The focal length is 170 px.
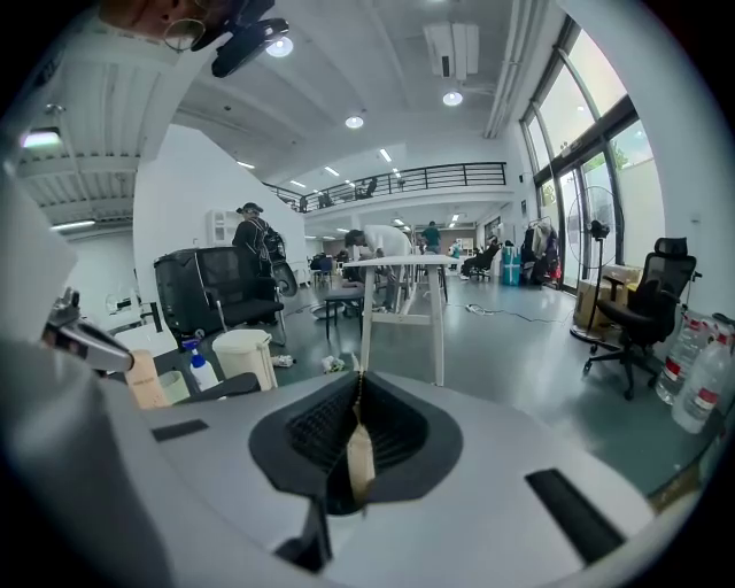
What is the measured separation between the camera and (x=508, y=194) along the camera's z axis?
3.77m

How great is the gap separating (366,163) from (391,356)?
259.99 inches

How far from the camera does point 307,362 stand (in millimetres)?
1233

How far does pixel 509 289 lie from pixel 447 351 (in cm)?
277.8

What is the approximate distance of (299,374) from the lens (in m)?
1.08

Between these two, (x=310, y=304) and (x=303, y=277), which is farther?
(x=303, y=277)

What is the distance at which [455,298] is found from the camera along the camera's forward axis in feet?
8.91

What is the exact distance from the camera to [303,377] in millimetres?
1059

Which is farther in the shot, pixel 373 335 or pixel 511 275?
pixel 511 275

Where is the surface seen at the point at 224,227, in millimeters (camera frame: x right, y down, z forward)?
(-2666, -1153, 2616)

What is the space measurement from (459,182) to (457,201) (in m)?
0.68

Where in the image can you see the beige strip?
(358, 454)

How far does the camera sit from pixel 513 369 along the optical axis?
0.92 m

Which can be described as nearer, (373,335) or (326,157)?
(373,335)

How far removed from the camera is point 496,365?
0.99m

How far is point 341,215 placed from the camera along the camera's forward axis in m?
5.94

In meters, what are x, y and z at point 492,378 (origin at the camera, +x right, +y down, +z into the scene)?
(0.791, 0.563, 0.888)

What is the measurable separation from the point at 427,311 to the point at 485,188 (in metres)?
4.44
